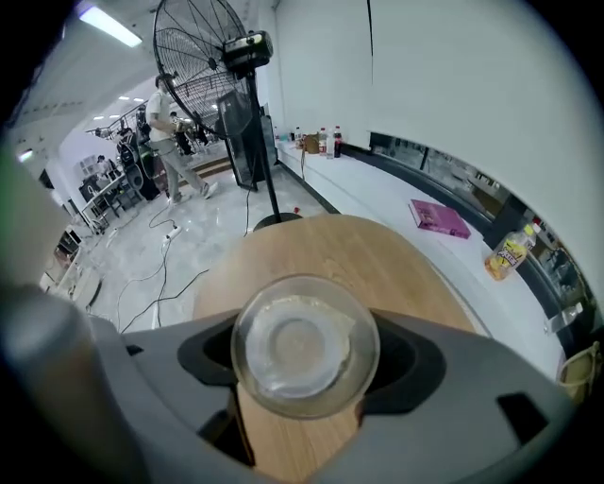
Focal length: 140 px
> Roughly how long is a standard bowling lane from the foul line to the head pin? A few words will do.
About 18 metres (60 feet)
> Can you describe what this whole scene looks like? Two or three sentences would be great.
A gripper holds a small, round, translucent container above a wooden table in a bright indoor workspace. Behind it are a tall black fan, a person walking and cables running across a shiny floor. On the right, a white ledge along the windows holds bottles and a purple box-like object.
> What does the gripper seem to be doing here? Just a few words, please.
Holding a small round container
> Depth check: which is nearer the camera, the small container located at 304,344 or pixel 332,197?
small container located at 304,344
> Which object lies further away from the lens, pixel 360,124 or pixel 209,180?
pixel 209,180
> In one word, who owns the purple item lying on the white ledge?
Unknown
